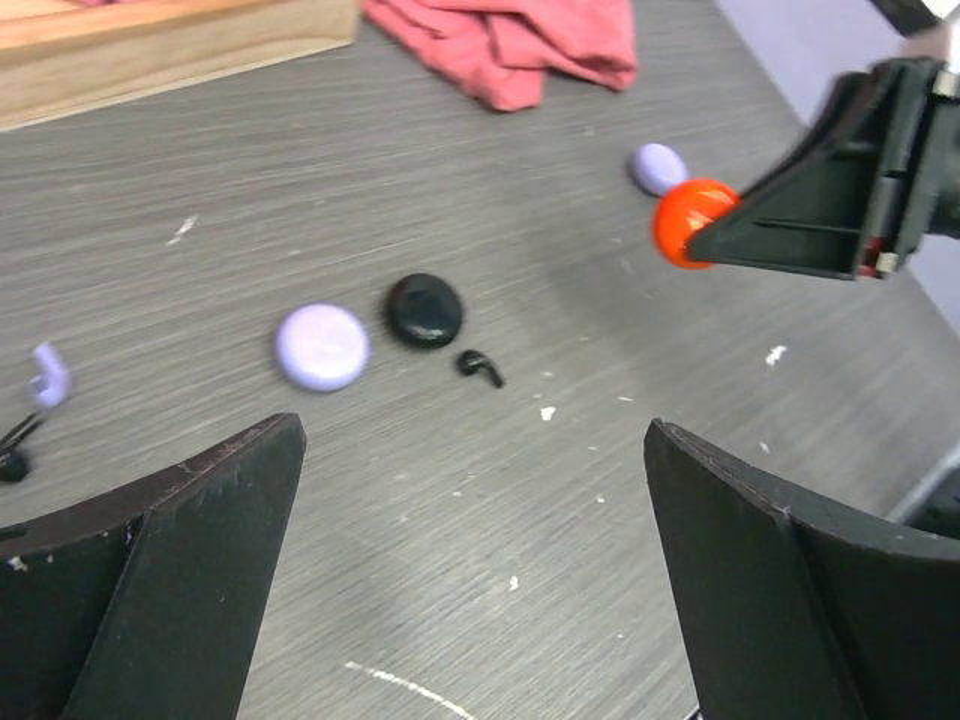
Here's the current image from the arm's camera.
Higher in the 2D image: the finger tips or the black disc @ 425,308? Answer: the black disc @ 425,308
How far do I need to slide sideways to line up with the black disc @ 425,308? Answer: left by 0.031 metres
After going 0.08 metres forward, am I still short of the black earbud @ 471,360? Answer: yes
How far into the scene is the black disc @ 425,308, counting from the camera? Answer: roughly 0.347 metres
